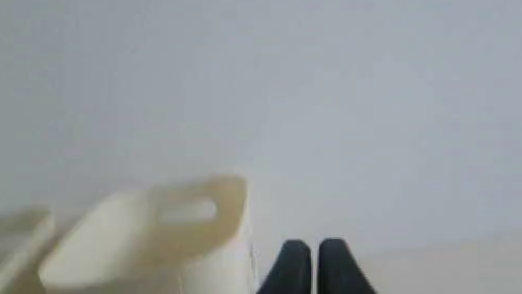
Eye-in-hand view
Give the horizontal offset in the image from the fingertips to the circle bin at (x=152, y=275). [cm] 13.3cm left or so.
After going 12cm forward, am I still short of the circle bin at (x=152, y=275)? Yes
